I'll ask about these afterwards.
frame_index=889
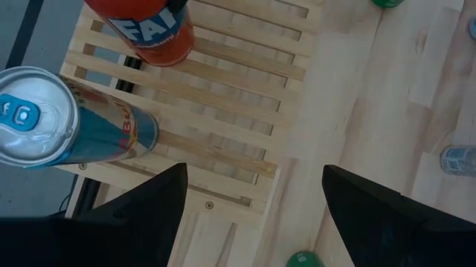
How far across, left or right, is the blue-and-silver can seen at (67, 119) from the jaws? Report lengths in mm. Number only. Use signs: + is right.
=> -97
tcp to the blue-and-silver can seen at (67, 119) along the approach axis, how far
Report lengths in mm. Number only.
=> 18
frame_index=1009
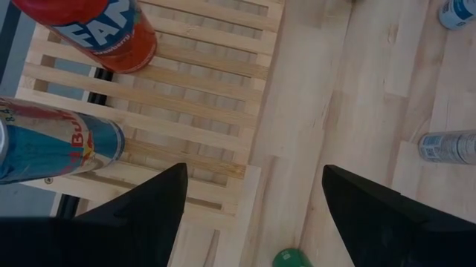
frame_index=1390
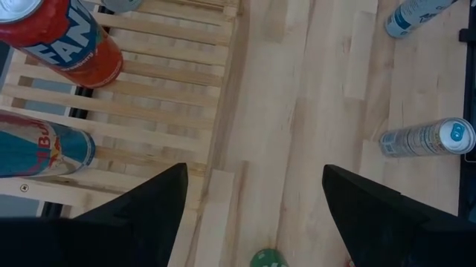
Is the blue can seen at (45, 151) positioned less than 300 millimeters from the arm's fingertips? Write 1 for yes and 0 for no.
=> 1
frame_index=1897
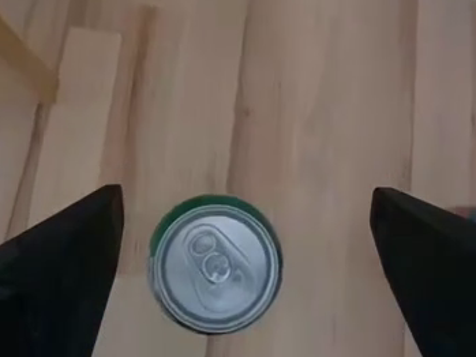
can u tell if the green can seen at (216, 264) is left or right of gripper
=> left
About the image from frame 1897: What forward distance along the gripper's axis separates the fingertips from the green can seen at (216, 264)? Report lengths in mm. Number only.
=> 65
